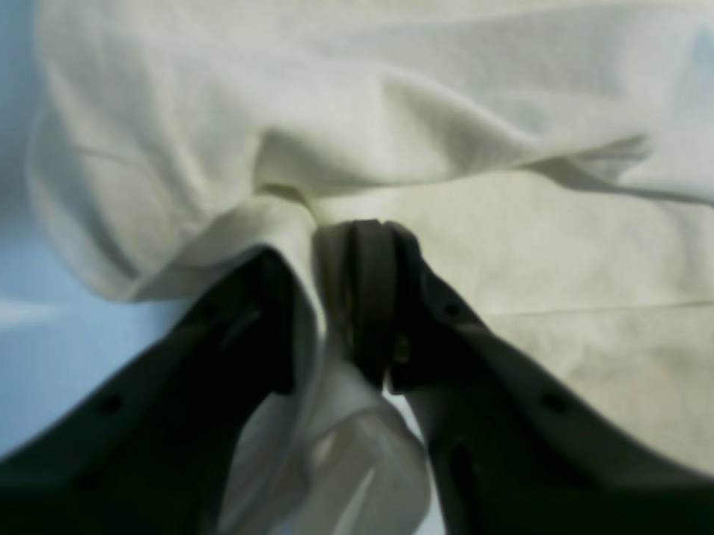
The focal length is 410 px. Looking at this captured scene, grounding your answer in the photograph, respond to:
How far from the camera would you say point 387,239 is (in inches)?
3.81

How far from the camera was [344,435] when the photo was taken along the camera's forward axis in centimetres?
9.4

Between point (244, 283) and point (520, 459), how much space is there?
0.215 ft

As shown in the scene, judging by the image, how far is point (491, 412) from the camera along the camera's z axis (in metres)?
0.067

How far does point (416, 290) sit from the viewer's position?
0.092 metres

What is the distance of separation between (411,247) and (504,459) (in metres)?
0.050

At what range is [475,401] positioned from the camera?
0.234 feet

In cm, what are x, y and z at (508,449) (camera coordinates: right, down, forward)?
(2.3, 2.8, 6.2)

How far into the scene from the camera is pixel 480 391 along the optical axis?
7.0 centimetres

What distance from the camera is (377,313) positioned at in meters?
0.094

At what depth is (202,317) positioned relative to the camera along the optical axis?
8.2 centimetres

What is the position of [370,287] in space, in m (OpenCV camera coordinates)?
(0.003, 0.005, 0.093)

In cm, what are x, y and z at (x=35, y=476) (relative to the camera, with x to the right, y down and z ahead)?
(-3.9, 2.6, 4.7)

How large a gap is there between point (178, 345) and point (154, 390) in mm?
13

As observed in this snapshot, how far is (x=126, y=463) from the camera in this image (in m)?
0.053

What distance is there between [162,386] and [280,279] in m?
0.038
